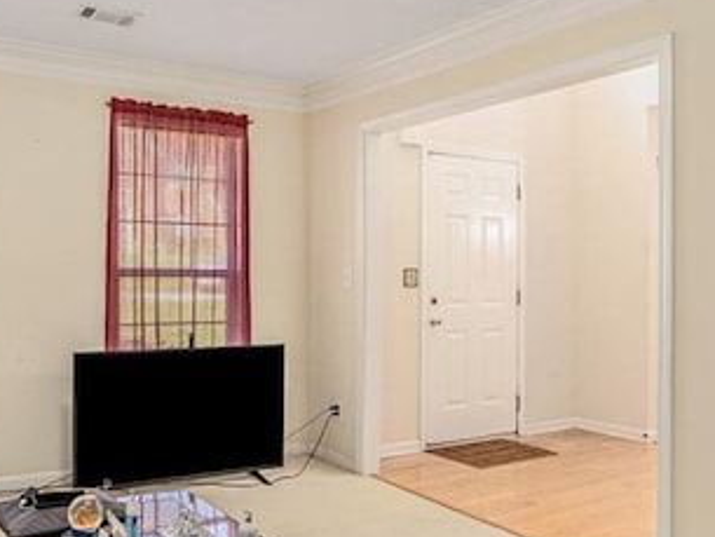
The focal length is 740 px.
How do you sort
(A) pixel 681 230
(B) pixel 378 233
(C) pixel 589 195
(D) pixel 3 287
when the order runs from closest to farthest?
(A) pixel 681 230 < (D) pixel 3 287 < (B) pixel 378 233 < (C) pixel 589 195

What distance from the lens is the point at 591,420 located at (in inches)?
248

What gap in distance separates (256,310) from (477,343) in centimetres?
178

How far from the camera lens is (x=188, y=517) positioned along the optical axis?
234 cm

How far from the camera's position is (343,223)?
16.1 feet

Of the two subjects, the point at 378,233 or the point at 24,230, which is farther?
the point at 378,233

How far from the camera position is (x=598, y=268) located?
6.28 meters

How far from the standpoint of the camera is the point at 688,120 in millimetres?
3031

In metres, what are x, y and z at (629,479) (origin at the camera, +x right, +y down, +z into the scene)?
(1.63, 1.28, 4.85)

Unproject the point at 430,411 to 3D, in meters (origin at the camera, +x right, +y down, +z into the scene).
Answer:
(0.50, 1.02, 5.50)

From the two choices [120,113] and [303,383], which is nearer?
[120,113]

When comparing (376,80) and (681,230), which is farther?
(376,80)

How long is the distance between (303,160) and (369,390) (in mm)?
1653

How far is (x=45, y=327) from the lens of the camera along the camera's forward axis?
4.12 meters

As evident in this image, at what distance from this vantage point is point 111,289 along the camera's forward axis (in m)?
4.27

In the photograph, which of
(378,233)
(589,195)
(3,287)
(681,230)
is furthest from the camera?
(589,195)

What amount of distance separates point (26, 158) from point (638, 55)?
315 centimetres

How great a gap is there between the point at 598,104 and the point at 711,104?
3430mm

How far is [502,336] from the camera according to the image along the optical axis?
5.94m

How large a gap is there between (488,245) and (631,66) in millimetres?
2686

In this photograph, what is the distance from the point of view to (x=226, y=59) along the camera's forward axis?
4.39 meters

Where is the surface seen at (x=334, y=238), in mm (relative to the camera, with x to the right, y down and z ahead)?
(-174, -209, 4995)

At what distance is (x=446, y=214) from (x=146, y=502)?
3373 millimetres
